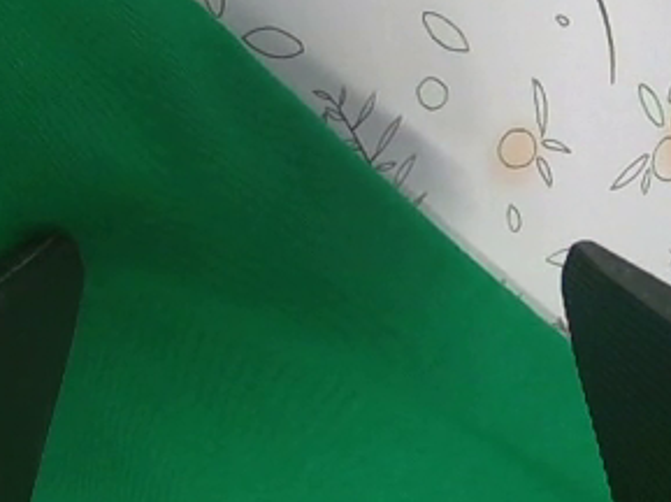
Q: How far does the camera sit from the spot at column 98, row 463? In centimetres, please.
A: 17.4 cm.
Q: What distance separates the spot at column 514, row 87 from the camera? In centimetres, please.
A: 17.0 cm.
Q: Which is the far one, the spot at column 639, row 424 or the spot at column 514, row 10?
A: The spot at column 514, row 10.
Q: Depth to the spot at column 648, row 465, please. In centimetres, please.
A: 11.4 cm.
